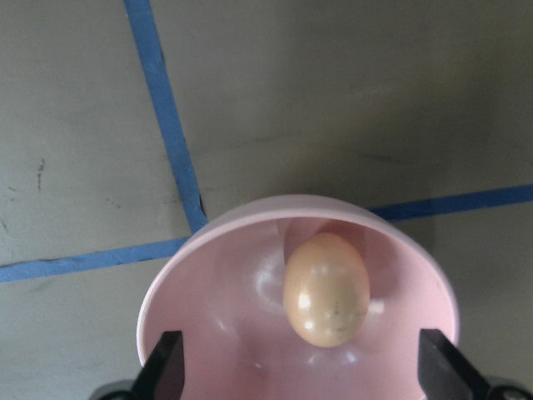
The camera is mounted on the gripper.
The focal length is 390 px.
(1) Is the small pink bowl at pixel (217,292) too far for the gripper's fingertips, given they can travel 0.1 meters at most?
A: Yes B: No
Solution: B
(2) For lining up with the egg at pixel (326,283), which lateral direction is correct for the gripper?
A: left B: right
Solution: B
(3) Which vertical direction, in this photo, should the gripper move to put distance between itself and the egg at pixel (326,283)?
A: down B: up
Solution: A
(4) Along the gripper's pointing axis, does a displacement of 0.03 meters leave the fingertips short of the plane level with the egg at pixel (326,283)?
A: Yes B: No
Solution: B
